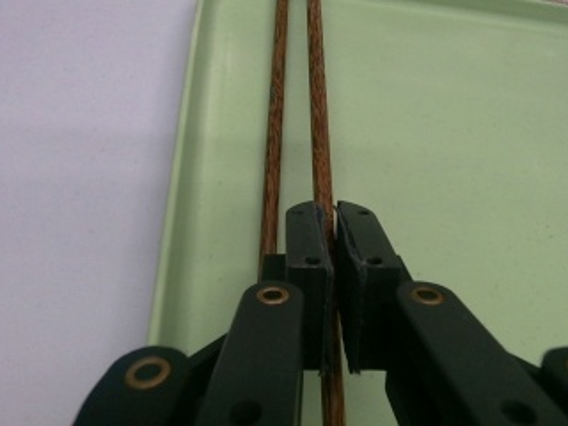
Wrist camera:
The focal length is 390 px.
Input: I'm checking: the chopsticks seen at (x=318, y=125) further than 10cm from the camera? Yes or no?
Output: yes
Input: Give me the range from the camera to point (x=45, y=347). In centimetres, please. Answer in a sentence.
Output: The depth of point (x=45, y=347) is 10.4cm.
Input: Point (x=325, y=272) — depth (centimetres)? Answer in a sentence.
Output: The camera is separated from point (x=325, y=272) by 7.7cm.
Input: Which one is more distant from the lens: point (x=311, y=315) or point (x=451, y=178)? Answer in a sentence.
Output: Depth comparison of point (x=311, y=315) and point (x=451, y=178): the farther is point (x=451, y=178).
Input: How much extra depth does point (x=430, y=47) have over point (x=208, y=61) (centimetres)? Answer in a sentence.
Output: The extra depth of point (x=430, y=47) over point (x=208, y=61) is 3.7cm.
